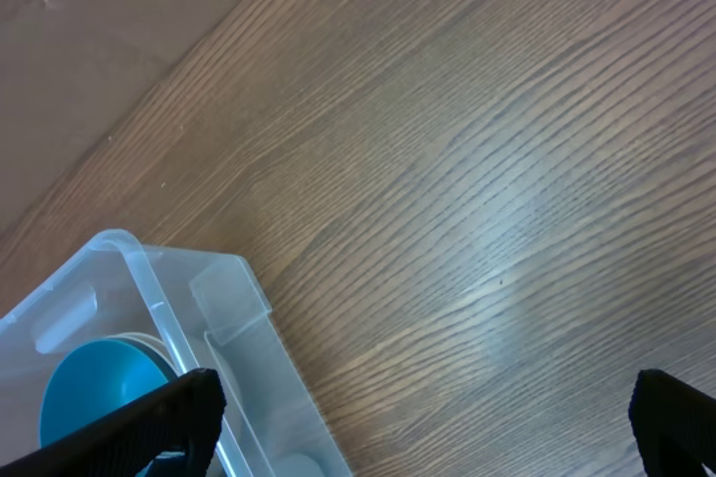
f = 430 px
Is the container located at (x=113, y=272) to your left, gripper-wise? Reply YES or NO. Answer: YES
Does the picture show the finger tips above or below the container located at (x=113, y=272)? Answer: below
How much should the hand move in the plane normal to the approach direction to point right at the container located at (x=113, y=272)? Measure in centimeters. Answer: left: 24.7 centimeters, then down: 9.6 centimeters
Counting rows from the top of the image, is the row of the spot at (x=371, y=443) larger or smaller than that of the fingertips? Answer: larger
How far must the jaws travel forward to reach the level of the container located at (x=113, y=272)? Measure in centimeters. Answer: 22.5 centimeters
